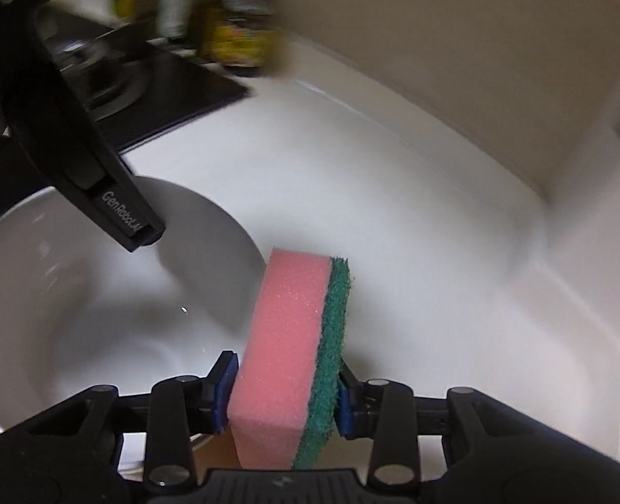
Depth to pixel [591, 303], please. 0.305 m
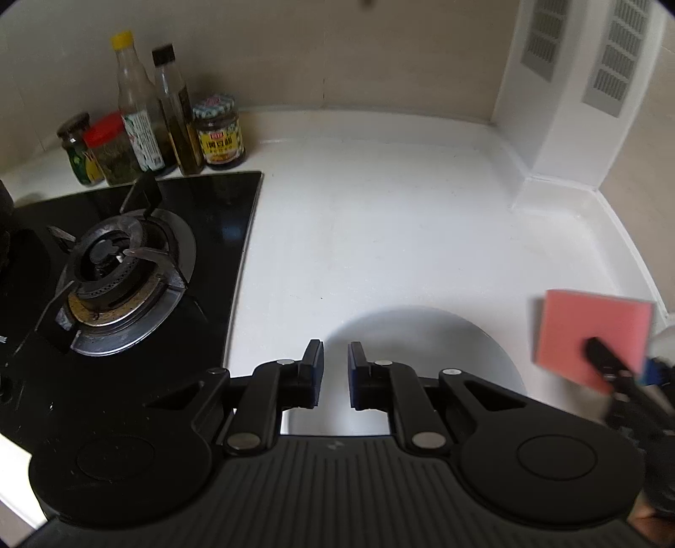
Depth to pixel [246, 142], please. 0.465 m
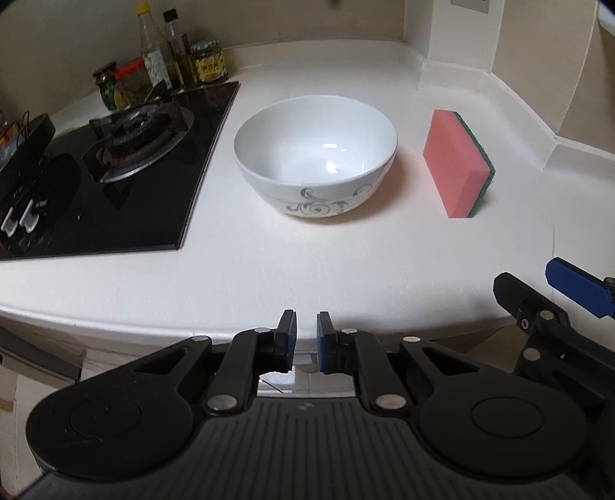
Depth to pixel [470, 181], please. 0.238 m
